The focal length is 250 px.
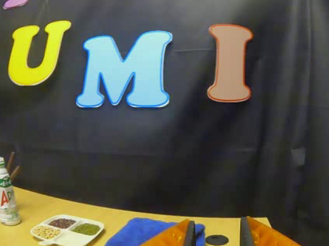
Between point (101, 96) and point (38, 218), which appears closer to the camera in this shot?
point (38, 218)

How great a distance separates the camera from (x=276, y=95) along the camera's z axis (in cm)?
80.9

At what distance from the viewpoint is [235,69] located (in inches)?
32.81

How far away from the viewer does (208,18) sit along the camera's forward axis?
86.2cm

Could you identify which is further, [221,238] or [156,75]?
[156,75]

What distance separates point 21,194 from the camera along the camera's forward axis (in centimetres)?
79.6

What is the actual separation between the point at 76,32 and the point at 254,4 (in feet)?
2.396

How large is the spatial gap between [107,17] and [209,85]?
536mm

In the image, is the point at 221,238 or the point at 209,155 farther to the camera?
the point at 209,155

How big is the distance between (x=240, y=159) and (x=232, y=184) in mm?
106

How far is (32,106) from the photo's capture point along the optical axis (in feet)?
3.192

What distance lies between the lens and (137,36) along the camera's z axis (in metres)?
0.905

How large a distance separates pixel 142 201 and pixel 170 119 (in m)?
0.350

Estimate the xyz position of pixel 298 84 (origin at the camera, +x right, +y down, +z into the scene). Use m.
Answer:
(0.458, -0.157, 0.781)

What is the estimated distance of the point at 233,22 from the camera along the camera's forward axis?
845mm

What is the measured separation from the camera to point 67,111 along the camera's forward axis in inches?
36.80

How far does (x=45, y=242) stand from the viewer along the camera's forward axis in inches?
18.62

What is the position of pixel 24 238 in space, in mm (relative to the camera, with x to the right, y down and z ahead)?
(-367, 319, 493)

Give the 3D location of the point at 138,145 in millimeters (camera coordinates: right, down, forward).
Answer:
(-90, 88, 873)

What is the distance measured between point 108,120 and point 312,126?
0.729 m

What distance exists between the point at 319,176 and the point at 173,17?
85.7cm
